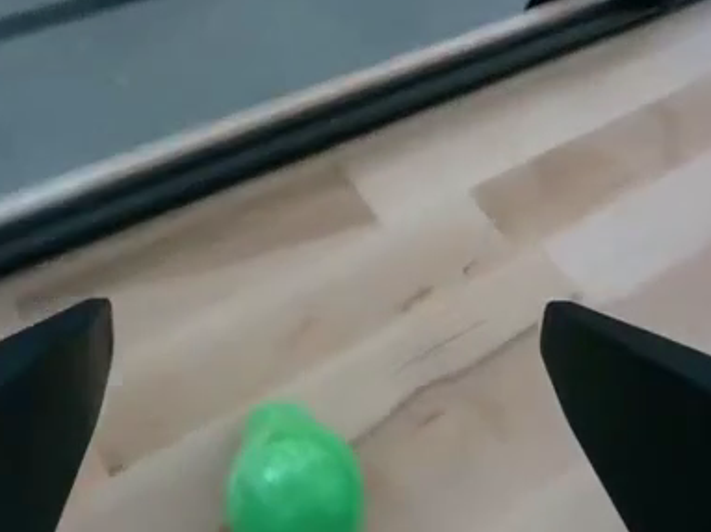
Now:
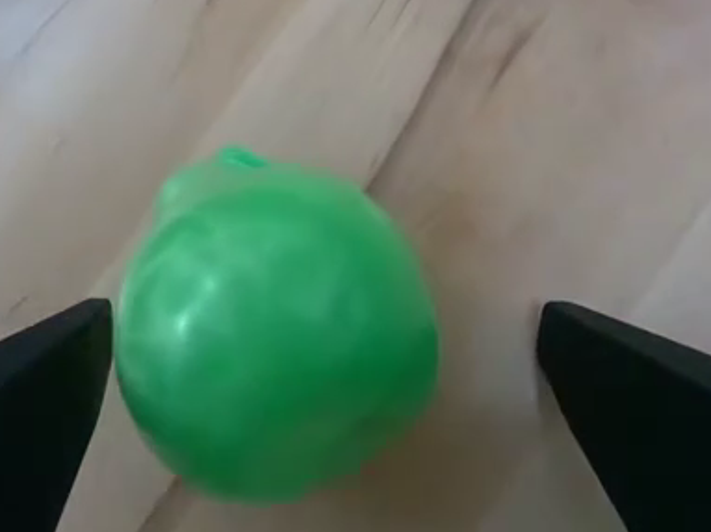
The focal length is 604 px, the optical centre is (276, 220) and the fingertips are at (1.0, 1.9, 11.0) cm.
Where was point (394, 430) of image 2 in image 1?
out of view
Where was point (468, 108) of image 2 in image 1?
[405, 434]
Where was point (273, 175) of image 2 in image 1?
[317, 425]
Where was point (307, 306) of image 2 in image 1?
[321, 491]
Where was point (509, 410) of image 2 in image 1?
out of view
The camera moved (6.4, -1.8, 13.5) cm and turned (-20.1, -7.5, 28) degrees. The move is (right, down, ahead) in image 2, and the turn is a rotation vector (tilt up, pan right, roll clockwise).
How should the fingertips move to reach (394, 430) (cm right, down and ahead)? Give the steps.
Match in image 1: out of view, so can't triangulate
Depth ~ 9.2 cm
Right of the camera = (x - centre x) * depth / focal length = (394 - 276) * 9.2 / 604 = 1.8 cm
Down from the camera = (y - centre y) * depth / focal length = (430 - 220) * 9.2 / 604 = 3.2 cm
Offset = (right, down, depth) - fingertips = (1.8, 3.2, 9.2) - (1.0, 1.9, 11.0) = (0.8, 1.3, -1.8) cm
Would the fingertips close on that exact spot? yes
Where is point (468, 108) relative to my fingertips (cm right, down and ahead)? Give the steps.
Match in image 1: (405, 434)
Lens distortion: small
Corrected for the turn = (405, 434) rotated by (20.1, 7.5, -28) degrees = (517, 122)
Shift in x = 517 - 468 = 49 px
Pixels from centre = 517 - 276 = 241 px
Depth = (focal length * move right - pixels from centre * move ahead) / shift = (604 * 6.4 - 241 * 13.5) / 49 = (3865.6 - 3253.5) / 49 = 612.1 / 49 = 12.5 cm
Right of the camera = (x - centre x) * depth / focal length = (468 - 276) * 12.5 / 604 = 4.0 cm
Down from the camera = (y - centre y) * depth / focal length = (108 - 220) * 12.5 / 604 = -2.3 cm
Offset = (right, down, depth) - fingertips = (4.0, -2.3, 12.5) - (1.0, 1.9, 11.0) = (3.0, -4.2, 1.5) cm
Would the fingertips close on that exact spot? no
